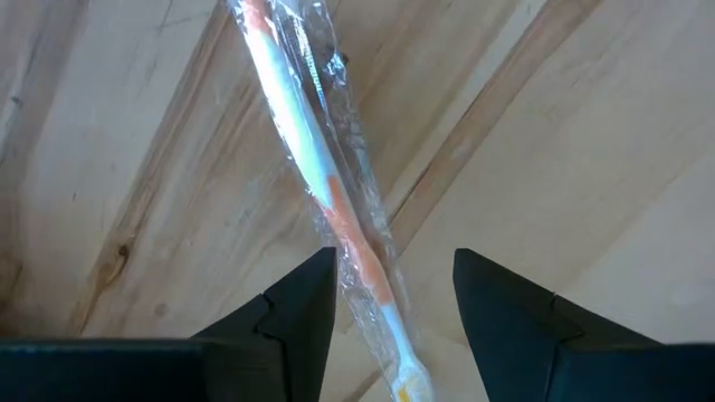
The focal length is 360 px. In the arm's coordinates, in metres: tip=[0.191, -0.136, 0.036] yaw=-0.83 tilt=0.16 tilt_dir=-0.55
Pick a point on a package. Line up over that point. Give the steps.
Package: pixel (286, 27)
Going straight down, the gripper lands at: (373, 228)
Gap right in the image ≈ -0.029 m
Gap up in the image ≈ 0.070 m
Image right, in the arm's axes = (cos(yaw), sin(yaw)) = (cos(-0.83), sin(-0.83)) = (0.675, -0.738)
Image up, in the arm's axes = (-sin(yaw), cos(yaw)) = (0.738, 0.675)
Move = gap right × image right + gap up × image up = -0.029 × (0.675, -0.738) + 0.070 × (0.738, 0.675) = (0.032, 0.069) m
Target = tip + move = (0.191, -0.136) + (0.032, 0.069) = (0.223, -0.067) m
Length of the move = √(0.032² + 0.069²) = 0.076 m
Lined up to begin with (within 0.02 m)? 0.076 ≥ 0.02, so no
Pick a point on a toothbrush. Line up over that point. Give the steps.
Toothbrush: pixel (294, 116)
Going straight down, the gripper lands at: (373, 228)
Gap right in the image ≈ -0.027 m
Gap up in the image ≈ 0.043 m
Image right, in the arm's axes = (cos(yaw), sin(yaw)) = (cos(-0.83), sin(-0.83)) = (0.675, -0.738)
Image up, in the arm's axes = (-sin(yaw), cos(yaw)) = (0.738, 0.675)
Move = gap right × image right + gap up × image up = -0.027 × (0.675, -0.738) + 0.043 × (0.738, 0.675) = (0.014, 0.049) m
Target = tip + move = (0.191, -0.136) + (0.014, 0.049) = (0.205, -0.087) m
Length of the move = √(0.014² + 0.049²) = 0.051 m
Lined up to begin with (within 0.02 m)? 0.051 ≥ 0.02, so no
